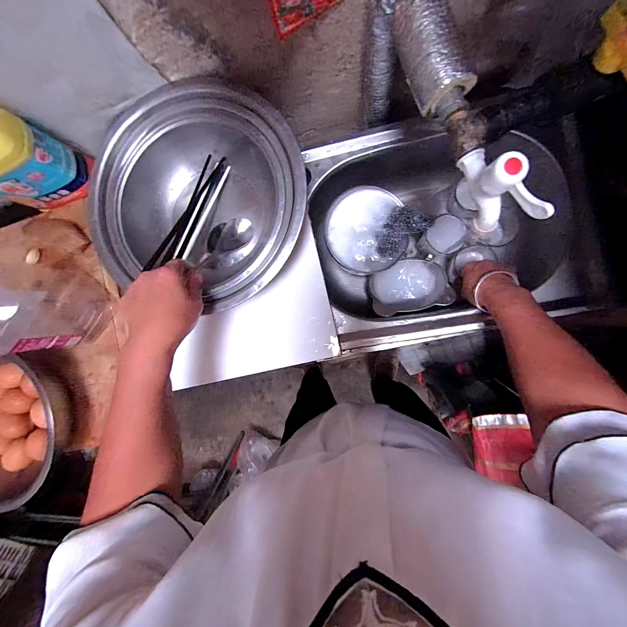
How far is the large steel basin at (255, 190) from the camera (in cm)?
42.1
